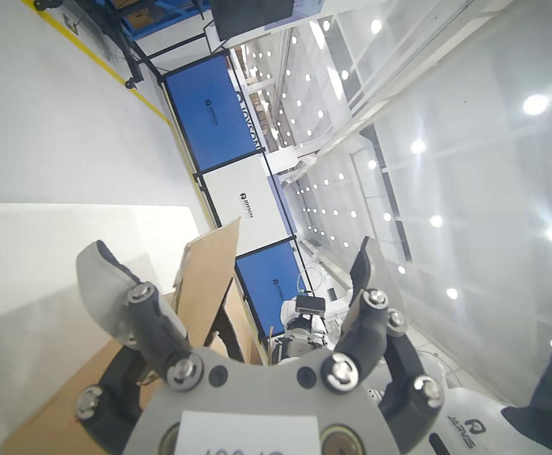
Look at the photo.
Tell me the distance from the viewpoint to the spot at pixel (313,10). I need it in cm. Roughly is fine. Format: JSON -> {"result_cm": 254}
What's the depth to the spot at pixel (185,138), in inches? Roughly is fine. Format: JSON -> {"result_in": 117}
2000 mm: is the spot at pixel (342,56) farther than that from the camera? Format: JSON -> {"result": true}
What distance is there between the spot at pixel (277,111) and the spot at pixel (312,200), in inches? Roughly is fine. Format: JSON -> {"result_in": 119}
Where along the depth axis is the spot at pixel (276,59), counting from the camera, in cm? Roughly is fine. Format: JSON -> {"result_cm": 525}
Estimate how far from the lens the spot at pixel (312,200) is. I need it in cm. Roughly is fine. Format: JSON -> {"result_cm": 705}
